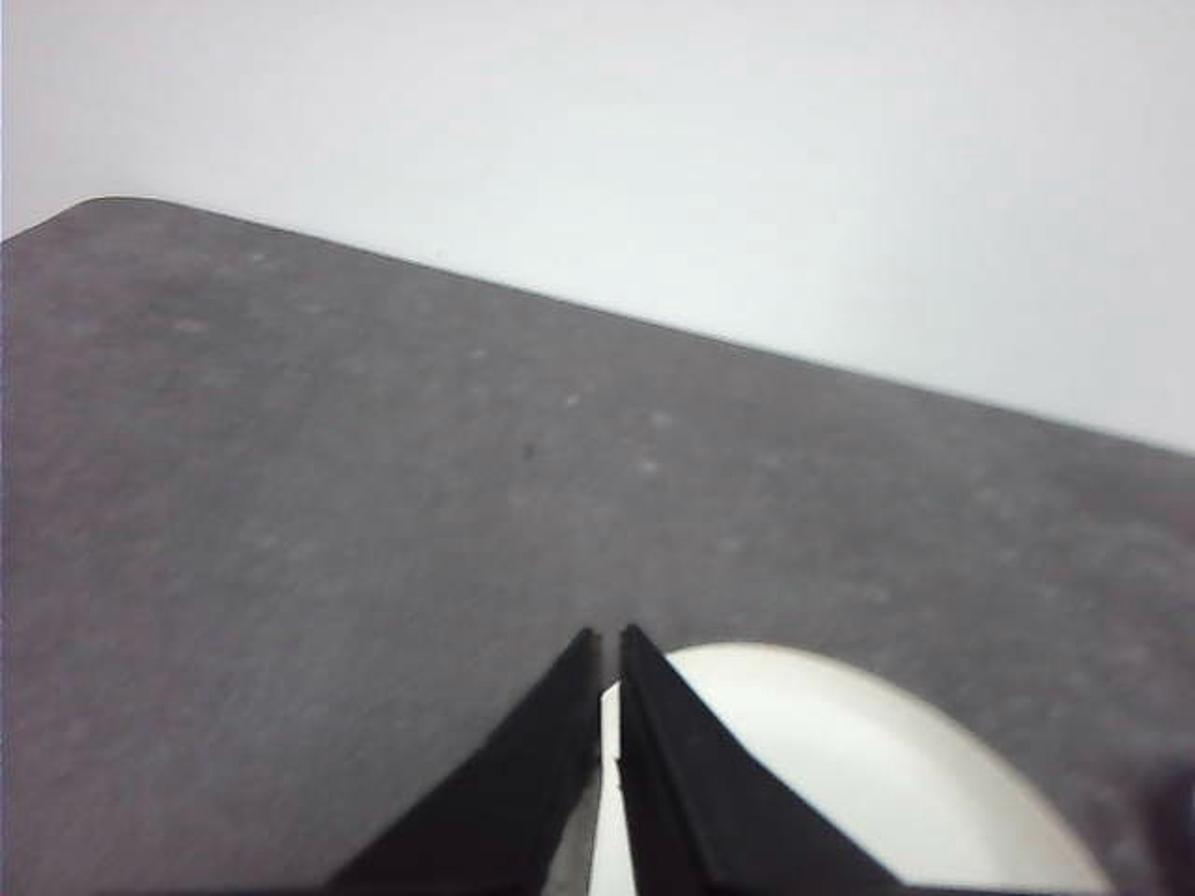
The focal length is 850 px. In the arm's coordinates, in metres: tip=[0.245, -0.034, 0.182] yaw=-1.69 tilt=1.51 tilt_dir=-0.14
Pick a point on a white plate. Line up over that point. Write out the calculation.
White plate: pixel (910, 784)
Going straight down, the gripper lands: below the picture
Offset right in the picture ~ 0.168 m
Offset up in the picture ~ 0.161 m
Picture right, in the arm's axes = (cos(yaw), sin(yaw)) = (cos(-1.69), sin(-1.69)) = (-0.119, -0.993)
Picture up, in the arm's axes = (-sin(yaw), cos(yaw)) = (0.993, -0.119)
Move = offset right * picture right + offset up * picture up = 0.168 * (-0.119, -0.993) + 0.161 * (0.993, -0.119) = (0.140, -0.186) m
New position = tip + move = (0.245, -0.034) + (0.140, -0.186) = (0.385, -0.220) m
Distance to move = sqrt(0.140**2 + (-0.186)**2) = 0.233 m
Lined up before moving (within 0.02 m)? 0.233 >= 0.02, so no
